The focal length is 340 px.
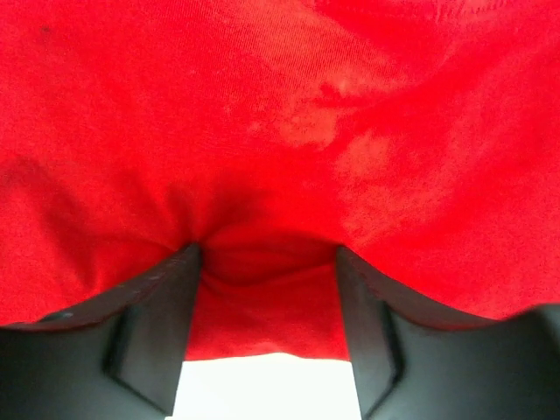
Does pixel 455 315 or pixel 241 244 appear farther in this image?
pixel 241 244

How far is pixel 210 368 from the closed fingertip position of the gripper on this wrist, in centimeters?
7.3

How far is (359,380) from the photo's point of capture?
105 millimetres

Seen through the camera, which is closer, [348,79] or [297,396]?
[348,79]

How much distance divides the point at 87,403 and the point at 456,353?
0.07 metres

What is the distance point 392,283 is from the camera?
3.84 inches

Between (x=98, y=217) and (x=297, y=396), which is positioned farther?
(x=297, y=396)

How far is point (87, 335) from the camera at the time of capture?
0.203ft

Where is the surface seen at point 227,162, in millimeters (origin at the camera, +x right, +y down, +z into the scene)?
(-20, -18, 125)

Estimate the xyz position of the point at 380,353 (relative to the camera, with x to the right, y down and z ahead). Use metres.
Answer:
(0.023, 0.035, 0.082)

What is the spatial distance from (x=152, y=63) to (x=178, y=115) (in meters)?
0.02

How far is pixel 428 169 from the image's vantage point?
0.13 metres

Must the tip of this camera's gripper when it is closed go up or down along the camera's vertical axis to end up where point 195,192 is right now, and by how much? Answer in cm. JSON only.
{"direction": "up", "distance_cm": 2.5}

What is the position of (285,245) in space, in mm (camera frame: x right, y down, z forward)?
(1, 14, 140)

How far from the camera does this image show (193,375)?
17.4cm

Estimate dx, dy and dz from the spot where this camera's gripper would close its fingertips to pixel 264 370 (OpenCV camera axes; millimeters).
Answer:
(-3, 64, 27)

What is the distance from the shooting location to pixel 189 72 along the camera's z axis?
0.12 meters

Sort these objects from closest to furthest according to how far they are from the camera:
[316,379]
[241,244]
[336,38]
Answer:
1. [336,38]
2. [241,244]
3. [316,379]

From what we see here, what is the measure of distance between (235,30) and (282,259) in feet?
0.29

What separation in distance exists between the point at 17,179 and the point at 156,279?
76 mm

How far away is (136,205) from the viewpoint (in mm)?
134

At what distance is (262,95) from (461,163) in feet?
0.26

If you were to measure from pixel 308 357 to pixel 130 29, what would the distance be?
0.475 feet

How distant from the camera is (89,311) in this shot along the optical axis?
0.247ft

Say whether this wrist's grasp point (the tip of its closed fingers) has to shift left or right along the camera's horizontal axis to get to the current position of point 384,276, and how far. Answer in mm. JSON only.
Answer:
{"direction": "right", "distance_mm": 37}

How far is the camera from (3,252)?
0.443ft

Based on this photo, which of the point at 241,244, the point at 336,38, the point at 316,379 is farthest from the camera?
the point at 316,379
